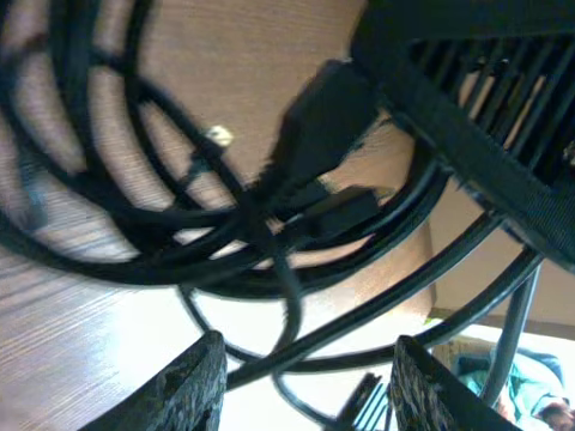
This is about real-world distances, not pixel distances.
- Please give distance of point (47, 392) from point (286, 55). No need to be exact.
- approx. 367mm
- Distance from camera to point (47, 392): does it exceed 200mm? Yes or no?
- yes
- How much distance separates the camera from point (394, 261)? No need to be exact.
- approx. 656mm
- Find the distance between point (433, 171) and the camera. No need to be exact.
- approx. 107mm
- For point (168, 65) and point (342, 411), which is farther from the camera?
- point (342, 411)
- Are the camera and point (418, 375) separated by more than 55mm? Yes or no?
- yes
